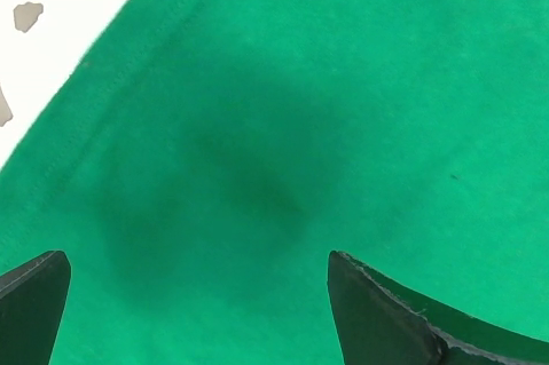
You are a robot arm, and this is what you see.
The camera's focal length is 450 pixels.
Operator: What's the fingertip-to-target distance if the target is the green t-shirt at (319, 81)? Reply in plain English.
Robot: The separation between the fingertips and the green t-shirt at (319, 81) measures 0.075 meters.
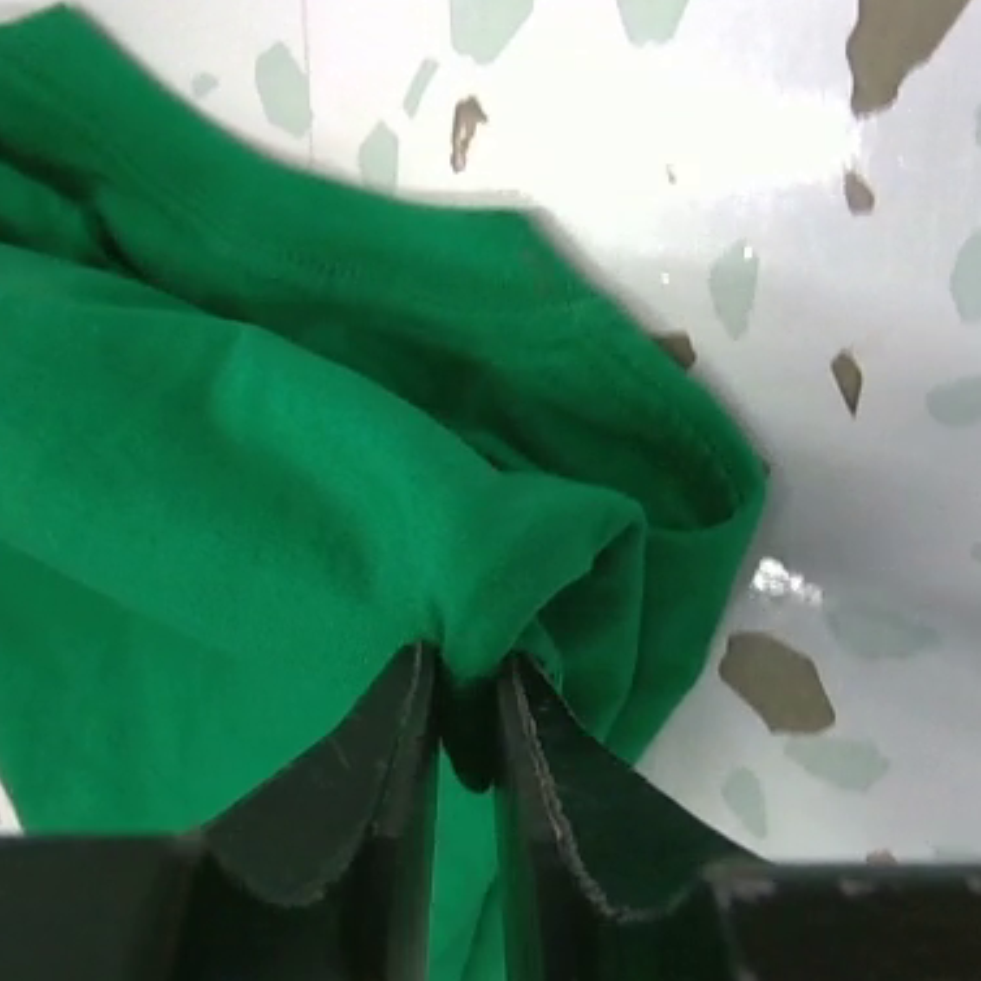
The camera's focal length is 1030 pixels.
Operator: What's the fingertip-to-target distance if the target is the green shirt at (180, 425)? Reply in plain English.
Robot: The separation between the fingertips and the green shirt at (180, 425) measures 0.064 meters.
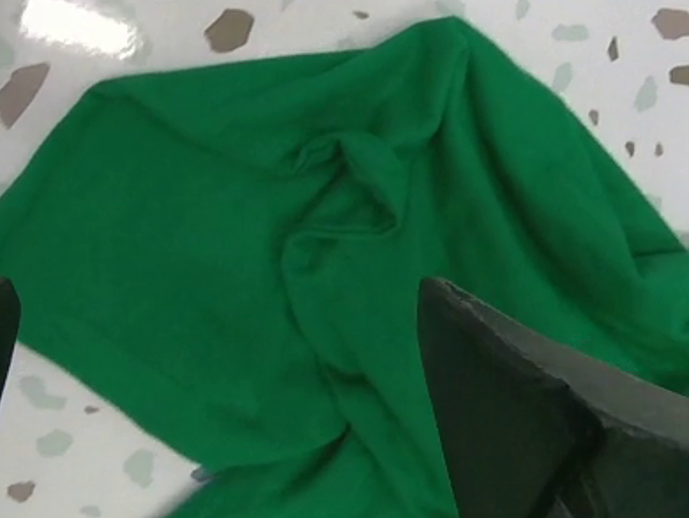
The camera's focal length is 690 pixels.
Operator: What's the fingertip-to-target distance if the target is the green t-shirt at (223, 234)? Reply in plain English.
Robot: The separation between the fingertips and the green t-shirt at (223, 234) measures 0.111 meters.
